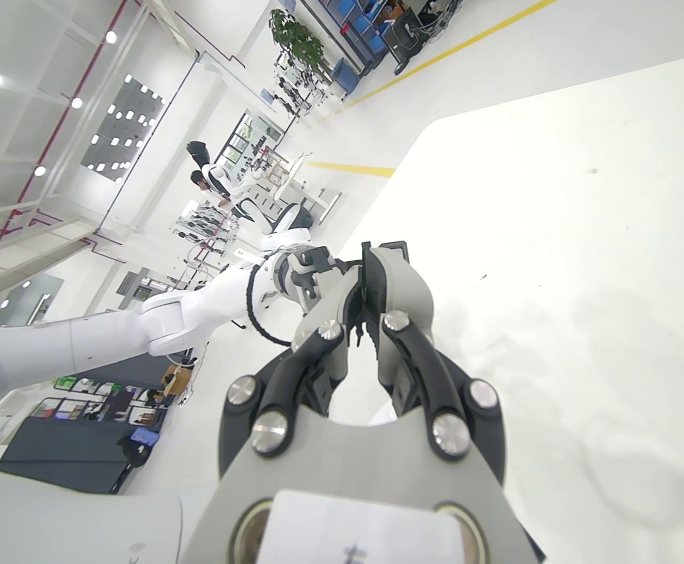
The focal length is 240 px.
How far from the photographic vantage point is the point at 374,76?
4.09 metres

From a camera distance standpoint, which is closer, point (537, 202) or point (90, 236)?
point (537, 202)

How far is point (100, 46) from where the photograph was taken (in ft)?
14.17

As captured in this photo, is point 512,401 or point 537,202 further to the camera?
point 537,202

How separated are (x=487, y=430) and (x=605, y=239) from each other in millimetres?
359

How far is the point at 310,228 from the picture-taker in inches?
124.10

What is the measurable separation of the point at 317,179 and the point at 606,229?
4.01 metres

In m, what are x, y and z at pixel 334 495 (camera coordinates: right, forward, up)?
(-0.006, 0.051, -0.050)

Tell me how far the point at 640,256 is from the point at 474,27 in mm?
3186

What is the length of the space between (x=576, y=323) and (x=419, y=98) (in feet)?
9.70

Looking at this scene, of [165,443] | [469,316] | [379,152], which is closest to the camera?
[469,316]

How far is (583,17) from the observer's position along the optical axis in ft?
4.57

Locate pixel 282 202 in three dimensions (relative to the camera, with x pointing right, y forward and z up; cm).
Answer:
(-105.4, 312.1, 80.2)

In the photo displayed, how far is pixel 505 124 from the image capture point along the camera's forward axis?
0.52 meters

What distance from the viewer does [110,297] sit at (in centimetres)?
518.8

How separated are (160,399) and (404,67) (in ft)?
20.47

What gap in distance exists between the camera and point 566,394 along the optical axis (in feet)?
0.84

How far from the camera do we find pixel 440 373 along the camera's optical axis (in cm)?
7.3

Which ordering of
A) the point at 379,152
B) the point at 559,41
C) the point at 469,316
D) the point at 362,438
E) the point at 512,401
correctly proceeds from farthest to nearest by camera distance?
the point at 379,152 → the point at 559,41 → the point at 469,316 → the point at 512,401 → the point at 362,438

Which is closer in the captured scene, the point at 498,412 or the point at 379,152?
the point at 498,412

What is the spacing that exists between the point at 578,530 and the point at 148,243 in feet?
23.82

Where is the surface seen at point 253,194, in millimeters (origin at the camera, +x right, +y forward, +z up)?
(-1337, 2892, 842)

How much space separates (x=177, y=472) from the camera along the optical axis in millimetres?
2585
